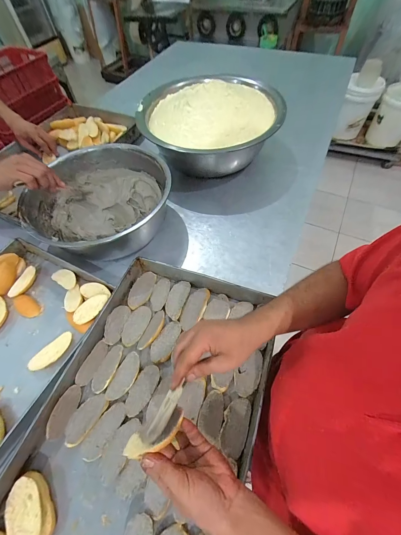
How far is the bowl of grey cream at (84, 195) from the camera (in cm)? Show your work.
Opposite edges: (18, 202), (166, 202)
Real span ≈ 43.7 cm
Span in pixels = 166 - 18 = 148 px
Focal length ≈ 240 px
Depth = focal length · real span / span in pixels = 240 · 43.7 / 148 = 70.9 cm
